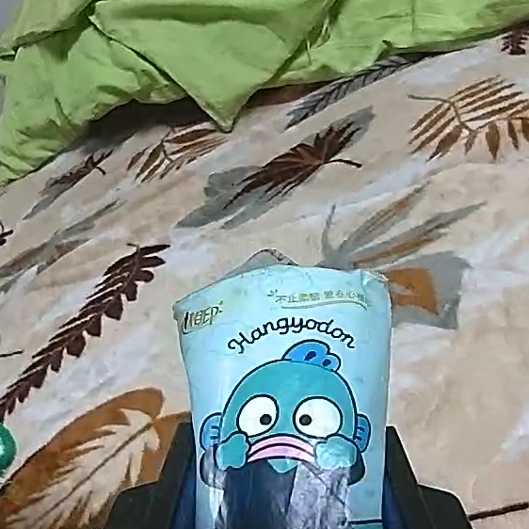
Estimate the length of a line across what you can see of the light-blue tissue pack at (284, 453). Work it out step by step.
Real size ≈ 3.4 cm
Edges: (197, 453), (383, 453)
Apparent size = 383 − 197 = 186 px
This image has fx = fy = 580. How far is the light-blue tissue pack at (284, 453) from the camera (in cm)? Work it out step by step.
Distance from the camera = focal length × real size / apparent size = 580 × 3.4 / 186 = 10.6 cm
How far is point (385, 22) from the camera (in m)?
0.592
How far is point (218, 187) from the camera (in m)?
0.503
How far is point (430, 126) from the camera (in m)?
0.444
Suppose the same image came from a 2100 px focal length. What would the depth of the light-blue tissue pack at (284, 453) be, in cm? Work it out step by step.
Distance from the camera = focal length × real size / apparent size = 2100 × 3.4 / 186 = 38.4 cm
